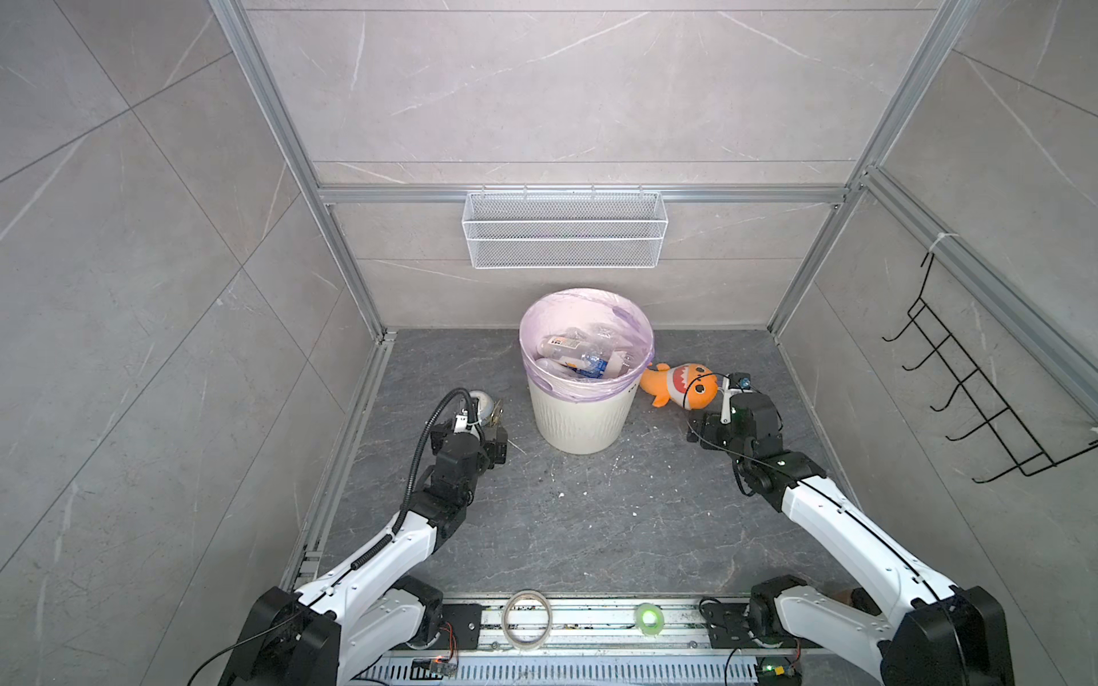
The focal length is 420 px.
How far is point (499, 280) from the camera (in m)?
1.132
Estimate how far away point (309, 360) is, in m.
0.936
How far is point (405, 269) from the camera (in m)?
1.099
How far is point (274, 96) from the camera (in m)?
0.773
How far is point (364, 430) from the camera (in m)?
1.024
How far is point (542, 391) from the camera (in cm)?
80.7
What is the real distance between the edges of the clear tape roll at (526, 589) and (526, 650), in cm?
9.4
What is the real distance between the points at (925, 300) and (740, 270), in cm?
40.7
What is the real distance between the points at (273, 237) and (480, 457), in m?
0.607
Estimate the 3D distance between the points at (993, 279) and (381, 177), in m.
1.125
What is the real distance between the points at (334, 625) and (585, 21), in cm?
93.0
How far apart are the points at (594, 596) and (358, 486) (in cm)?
56.1
